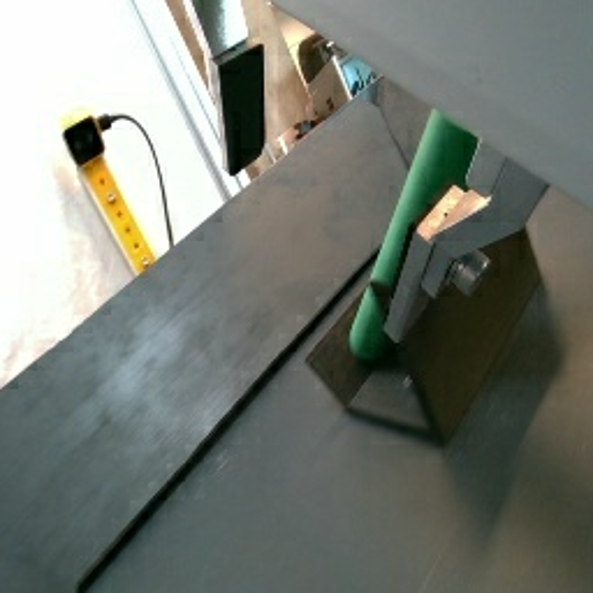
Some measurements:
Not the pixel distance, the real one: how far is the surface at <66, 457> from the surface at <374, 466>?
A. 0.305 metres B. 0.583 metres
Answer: A.
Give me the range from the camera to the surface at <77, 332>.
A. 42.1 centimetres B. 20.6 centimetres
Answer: A.
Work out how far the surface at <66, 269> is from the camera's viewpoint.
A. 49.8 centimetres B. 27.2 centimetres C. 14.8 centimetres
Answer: A.
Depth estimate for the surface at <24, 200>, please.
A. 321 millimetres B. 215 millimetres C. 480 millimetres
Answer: C.
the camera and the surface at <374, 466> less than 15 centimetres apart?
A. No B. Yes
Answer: A.
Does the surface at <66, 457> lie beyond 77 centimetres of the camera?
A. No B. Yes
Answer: A.
